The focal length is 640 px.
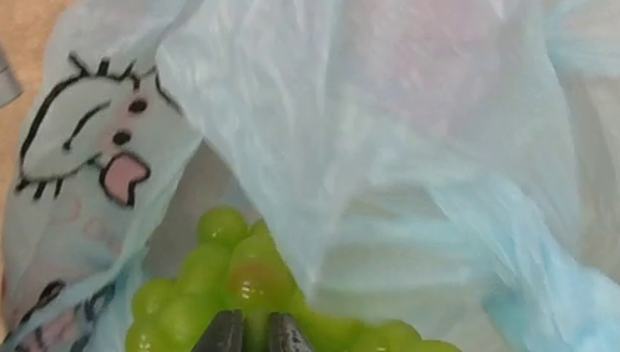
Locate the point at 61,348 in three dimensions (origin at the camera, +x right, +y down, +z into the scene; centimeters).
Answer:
(-9.8, 6.8, 24.3)

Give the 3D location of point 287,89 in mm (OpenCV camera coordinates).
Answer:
(-6, -22, 171)

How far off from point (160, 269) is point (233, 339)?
197 mm

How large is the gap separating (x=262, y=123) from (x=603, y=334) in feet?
0.329

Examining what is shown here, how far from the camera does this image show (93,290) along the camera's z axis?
23.8 centimetres

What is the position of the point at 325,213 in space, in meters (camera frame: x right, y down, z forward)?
(0.004, 0.010, 0.165)

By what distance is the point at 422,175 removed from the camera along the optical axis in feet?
0.550

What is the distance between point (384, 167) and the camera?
0.167 m

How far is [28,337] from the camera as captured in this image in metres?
0.232

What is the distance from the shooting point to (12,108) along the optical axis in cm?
34.9

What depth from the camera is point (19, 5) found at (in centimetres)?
36.0

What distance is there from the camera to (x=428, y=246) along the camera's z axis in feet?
0.553

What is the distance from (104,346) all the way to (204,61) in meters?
0.142

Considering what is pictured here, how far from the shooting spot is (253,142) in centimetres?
16.7

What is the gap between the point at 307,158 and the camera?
0.549 ft
